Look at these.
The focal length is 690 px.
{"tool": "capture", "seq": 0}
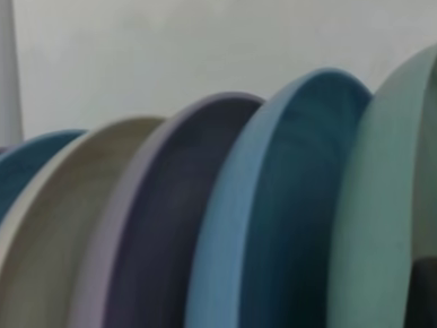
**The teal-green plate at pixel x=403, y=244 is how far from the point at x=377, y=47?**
21.3 cm

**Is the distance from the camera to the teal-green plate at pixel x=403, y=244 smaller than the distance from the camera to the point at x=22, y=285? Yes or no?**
yes

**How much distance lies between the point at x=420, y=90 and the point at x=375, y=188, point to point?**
3.1 cm

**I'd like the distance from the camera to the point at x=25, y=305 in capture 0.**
19.4 cm

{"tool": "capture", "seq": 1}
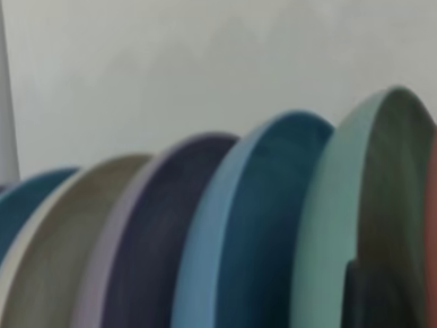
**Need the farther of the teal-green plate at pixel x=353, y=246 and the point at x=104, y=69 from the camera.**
the point at x=104, y=69

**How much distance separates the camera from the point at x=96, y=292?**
19.9 cm

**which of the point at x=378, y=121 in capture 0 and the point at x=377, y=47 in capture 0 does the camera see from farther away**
the point at x=377, y=47 in capture 0

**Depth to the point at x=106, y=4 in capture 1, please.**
43.4 cm

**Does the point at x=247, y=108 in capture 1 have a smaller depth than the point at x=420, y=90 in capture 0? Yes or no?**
no

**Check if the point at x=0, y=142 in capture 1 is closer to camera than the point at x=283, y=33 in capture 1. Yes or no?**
no

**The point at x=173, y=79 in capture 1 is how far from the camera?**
41.4 cm

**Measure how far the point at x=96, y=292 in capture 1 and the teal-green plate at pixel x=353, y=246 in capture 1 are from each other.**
7.5 cm

